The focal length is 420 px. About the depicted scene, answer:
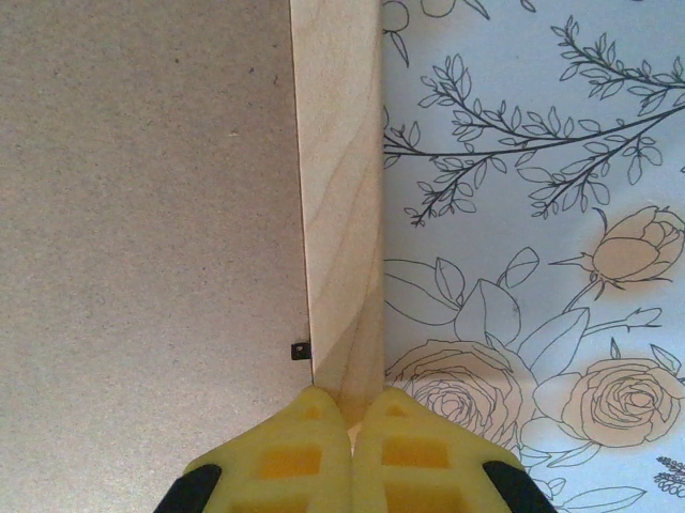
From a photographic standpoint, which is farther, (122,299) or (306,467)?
(122,299)

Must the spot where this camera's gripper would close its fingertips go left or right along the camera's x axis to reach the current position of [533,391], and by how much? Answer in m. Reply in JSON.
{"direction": "right", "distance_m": 0.046}

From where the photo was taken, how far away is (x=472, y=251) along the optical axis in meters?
0.094

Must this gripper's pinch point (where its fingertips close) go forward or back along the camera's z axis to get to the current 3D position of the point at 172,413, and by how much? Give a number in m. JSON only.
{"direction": "forward", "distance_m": 0.023}

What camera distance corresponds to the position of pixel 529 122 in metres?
0.085

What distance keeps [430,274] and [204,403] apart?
7.1 centimetres

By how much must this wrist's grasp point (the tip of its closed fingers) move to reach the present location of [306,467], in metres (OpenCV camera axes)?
(-0.008, 0.001, -0.022)

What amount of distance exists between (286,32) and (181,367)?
8.6 cm

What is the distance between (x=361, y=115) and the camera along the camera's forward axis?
0.266 feet

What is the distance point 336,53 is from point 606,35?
0.052 m

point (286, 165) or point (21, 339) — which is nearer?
point (286, 165)

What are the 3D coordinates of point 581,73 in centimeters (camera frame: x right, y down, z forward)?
(4.7, -3.6, 8.2)

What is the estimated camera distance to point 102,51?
9.0 cm

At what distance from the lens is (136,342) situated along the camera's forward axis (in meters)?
0.110

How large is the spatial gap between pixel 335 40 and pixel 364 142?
0.020 metres

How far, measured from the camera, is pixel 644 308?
0.309 feet

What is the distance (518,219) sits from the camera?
0.091m

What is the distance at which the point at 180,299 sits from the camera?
0.106m

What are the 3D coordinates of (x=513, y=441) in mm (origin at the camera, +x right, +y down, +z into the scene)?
(44, 48, 108)

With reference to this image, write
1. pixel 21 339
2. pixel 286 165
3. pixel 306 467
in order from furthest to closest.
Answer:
pixel 21 339, pixel 286 165, pixel 306 467

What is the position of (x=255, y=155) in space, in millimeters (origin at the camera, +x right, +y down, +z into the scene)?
(-20, -23, 93)

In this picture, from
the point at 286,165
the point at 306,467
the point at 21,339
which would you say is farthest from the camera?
the point at 21,339

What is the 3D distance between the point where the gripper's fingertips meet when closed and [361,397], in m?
0.005

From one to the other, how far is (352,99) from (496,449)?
0.219 feet

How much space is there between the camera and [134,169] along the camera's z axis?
3.82 inches

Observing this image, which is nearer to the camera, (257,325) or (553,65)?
(553,65)
